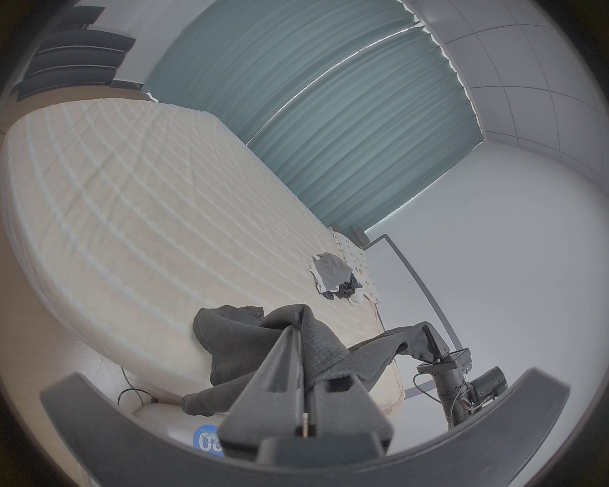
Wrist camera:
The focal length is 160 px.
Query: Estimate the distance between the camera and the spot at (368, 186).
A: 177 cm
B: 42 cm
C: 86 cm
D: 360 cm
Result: A: 177 cm
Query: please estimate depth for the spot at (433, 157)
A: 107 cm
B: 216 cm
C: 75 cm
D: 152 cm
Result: D: 152 cm
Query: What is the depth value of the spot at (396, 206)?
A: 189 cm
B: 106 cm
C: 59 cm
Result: A: 189 cm
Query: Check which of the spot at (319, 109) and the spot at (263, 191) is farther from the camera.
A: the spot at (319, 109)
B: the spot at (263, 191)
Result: A: the spot at (319, 109)
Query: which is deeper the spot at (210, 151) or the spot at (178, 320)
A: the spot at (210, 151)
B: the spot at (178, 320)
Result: A: the spot at (210, 151)
